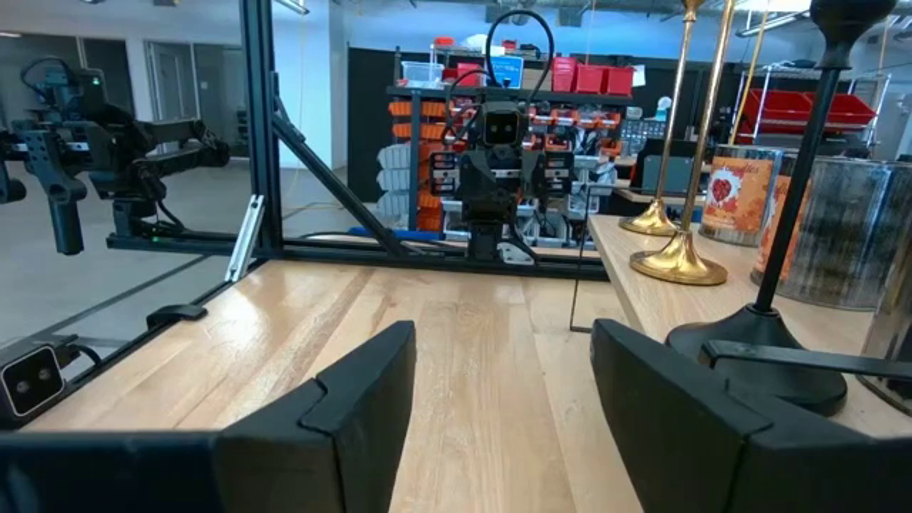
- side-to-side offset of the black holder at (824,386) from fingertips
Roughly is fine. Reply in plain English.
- Roughly 134 millimetres right for the black holder at (824,386).
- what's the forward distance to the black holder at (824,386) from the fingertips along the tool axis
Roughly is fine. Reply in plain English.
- Something like 57 millimetres.
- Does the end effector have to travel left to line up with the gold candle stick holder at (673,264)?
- No.
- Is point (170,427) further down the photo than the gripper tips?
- Yes.
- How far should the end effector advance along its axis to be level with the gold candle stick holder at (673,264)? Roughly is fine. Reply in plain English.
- The gold candle stick holder at (673,264): 210 millimetres.
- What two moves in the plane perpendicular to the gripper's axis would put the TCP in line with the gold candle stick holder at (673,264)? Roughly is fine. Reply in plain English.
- The alignment correction needed for the gold candle stick holder at (673,264) in the tool frame is 141 millimetres right and 62 millimetres down.
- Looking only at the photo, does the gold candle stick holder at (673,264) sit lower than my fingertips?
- No.
